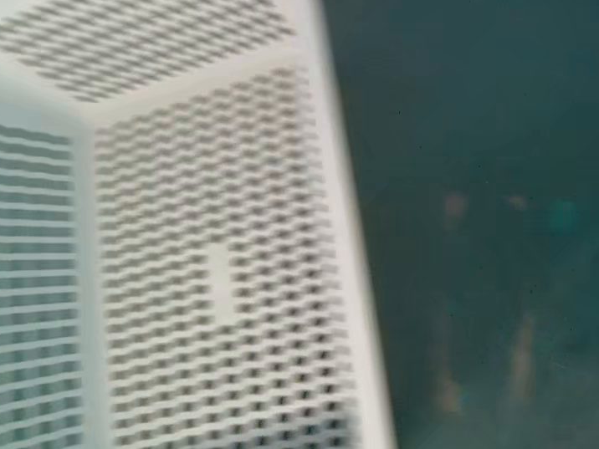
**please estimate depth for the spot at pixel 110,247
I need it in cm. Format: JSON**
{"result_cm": 46.1}

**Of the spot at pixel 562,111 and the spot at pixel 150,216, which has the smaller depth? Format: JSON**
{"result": "spot at pixel 562,111"}

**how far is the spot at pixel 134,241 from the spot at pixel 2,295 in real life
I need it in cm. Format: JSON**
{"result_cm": 7.7}

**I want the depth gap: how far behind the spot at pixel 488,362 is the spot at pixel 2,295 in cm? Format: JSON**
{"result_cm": 8.9}

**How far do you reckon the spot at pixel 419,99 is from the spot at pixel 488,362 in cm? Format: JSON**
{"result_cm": 16.3}

